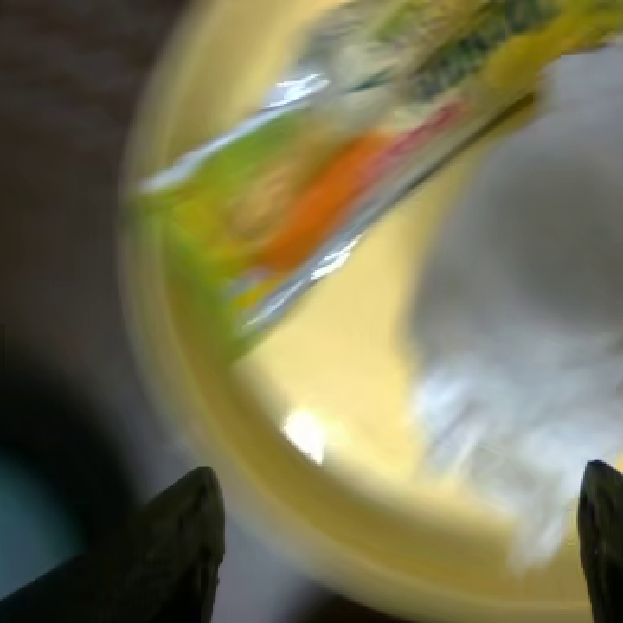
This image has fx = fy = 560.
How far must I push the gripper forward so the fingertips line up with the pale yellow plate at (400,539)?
41 millimeters in the pointing direction.
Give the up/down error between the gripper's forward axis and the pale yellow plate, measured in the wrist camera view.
Roughly 49 millimeters down.
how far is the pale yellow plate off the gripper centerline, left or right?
My estimate is 3 millimeters to the right.
